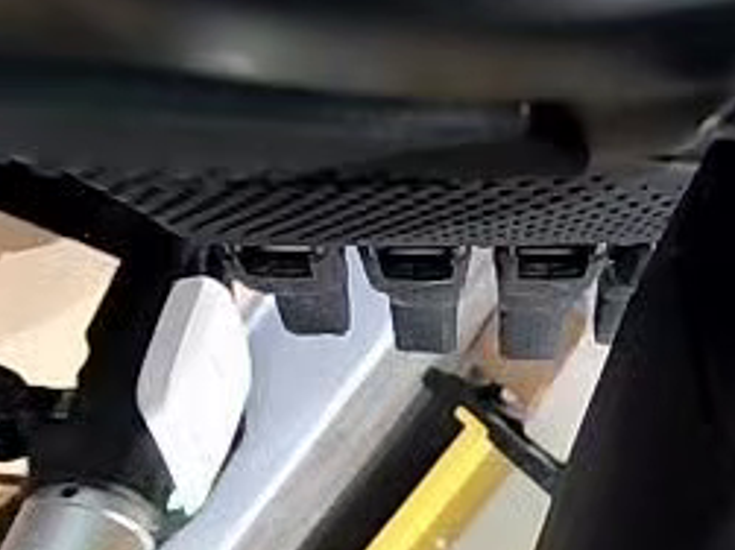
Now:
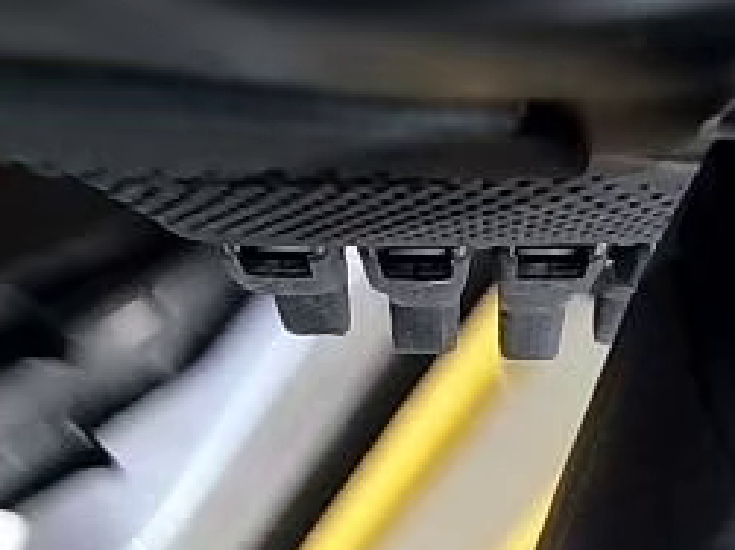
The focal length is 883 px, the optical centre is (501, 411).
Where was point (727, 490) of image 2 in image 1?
on the gripper
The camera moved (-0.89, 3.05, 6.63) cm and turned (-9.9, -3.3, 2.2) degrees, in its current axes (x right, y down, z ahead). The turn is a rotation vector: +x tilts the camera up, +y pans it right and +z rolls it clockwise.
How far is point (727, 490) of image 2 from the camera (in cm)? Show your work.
Match in image 1: it moves with the camera, so can't triangulate
Depth ≈ 6.2 cm
